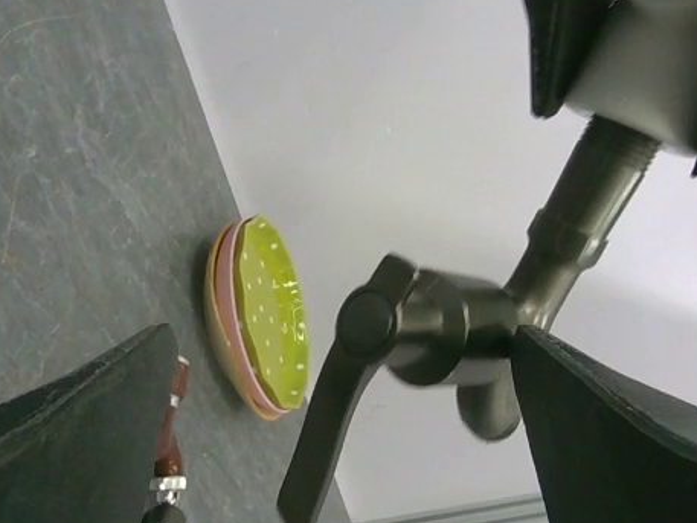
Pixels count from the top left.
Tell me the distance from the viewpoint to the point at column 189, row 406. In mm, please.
473
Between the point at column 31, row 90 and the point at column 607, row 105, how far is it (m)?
0.347
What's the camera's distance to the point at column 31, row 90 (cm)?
36.4
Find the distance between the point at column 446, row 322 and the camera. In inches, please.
5.6
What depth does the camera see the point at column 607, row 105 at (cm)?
14.4
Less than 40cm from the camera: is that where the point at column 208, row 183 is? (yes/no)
no
